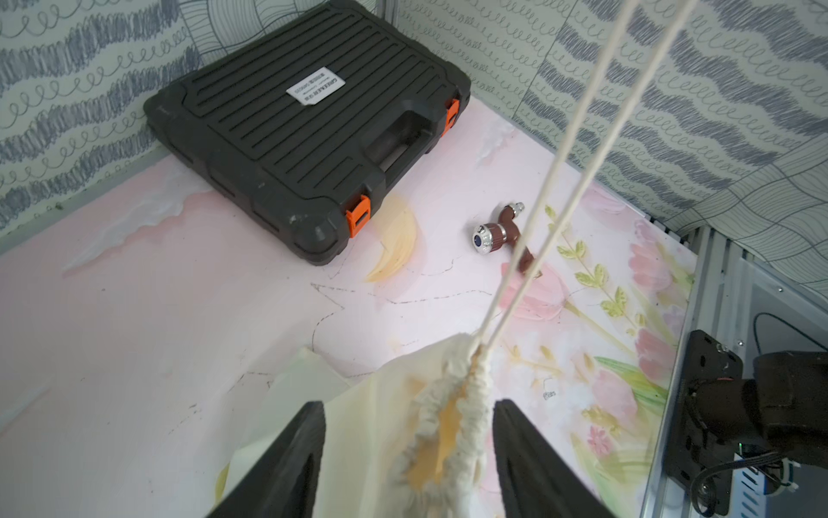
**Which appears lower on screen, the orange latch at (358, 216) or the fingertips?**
The fingertips.

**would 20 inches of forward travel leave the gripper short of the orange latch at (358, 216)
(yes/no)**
No.

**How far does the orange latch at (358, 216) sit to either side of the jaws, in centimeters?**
6.0 centimeters left.

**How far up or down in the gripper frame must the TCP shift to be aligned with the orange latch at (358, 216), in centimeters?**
3.3 centimeters down.

